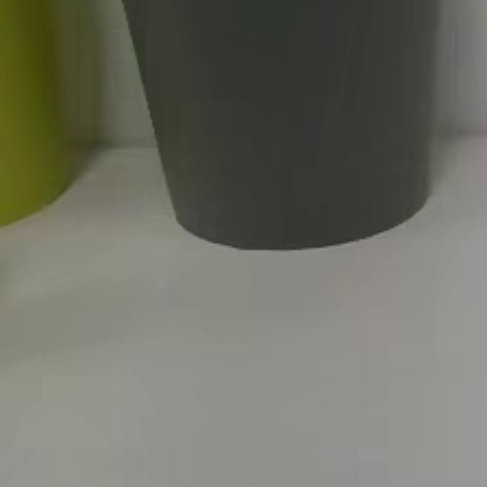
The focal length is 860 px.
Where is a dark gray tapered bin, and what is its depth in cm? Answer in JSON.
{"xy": [281, 3], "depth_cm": 40.9}
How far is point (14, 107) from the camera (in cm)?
53.4
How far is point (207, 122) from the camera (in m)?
0.45
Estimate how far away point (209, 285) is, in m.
0.44
